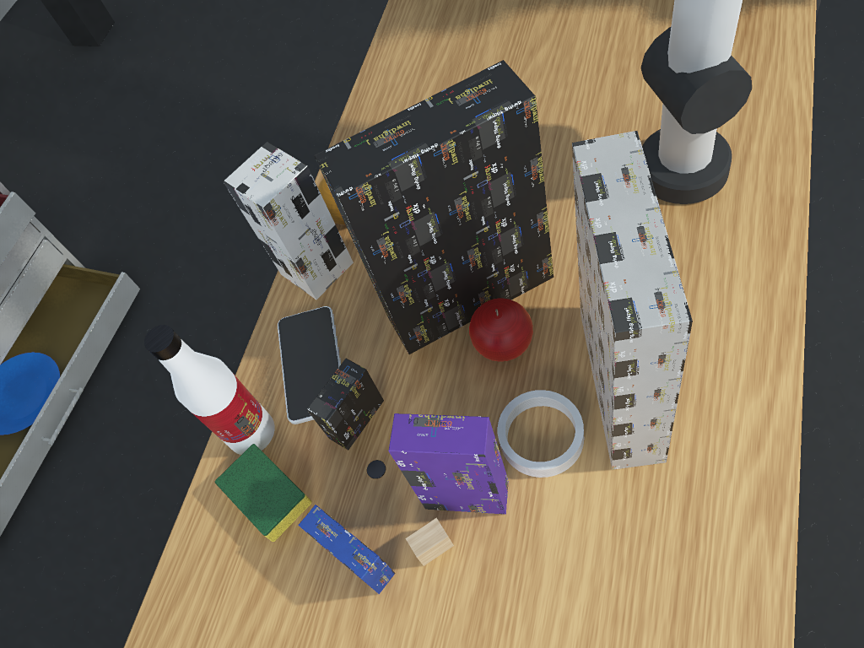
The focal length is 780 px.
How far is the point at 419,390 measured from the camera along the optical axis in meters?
0.929

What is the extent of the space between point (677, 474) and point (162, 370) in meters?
1.548

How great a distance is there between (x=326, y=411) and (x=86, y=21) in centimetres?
247.1

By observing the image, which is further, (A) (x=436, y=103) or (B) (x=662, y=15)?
(B) (x=662, y=15)

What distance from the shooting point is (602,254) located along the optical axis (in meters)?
0.624

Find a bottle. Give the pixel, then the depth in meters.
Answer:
(212, 392), 0.807 meters

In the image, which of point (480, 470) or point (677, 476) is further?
point (677, 476)

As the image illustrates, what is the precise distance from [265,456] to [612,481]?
385mm

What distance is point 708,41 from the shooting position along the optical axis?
0.803 meters

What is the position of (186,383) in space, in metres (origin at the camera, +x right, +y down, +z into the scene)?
(-0.247, 0.060, 0.790)

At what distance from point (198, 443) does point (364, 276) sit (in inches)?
41.69

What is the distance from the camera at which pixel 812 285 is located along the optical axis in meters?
1.813

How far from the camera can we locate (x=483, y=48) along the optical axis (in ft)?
3.970

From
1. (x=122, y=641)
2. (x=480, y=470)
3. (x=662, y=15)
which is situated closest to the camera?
(x=480, y=470)

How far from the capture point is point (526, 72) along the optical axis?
1.166m

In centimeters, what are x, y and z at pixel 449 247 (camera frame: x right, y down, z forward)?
(1.8, -8.1, 83.2)

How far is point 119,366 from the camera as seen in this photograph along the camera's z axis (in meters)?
2.070

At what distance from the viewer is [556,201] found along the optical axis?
40.70 inches
